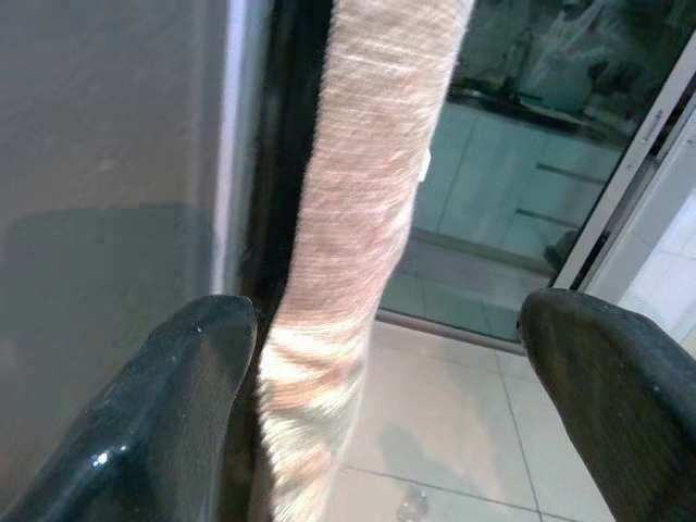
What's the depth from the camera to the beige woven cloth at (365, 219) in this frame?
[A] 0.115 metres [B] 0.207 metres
A
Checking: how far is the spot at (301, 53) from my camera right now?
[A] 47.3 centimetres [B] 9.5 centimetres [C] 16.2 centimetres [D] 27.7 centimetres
B
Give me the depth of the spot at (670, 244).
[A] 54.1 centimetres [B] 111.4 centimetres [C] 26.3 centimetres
B
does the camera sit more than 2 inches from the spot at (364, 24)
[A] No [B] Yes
B
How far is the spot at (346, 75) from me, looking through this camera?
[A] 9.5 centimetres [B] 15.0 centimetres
A
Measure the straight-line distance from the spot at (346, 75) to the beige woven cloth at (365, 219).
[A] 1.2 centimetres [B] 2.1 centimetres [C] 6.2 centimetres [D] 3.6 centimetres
D
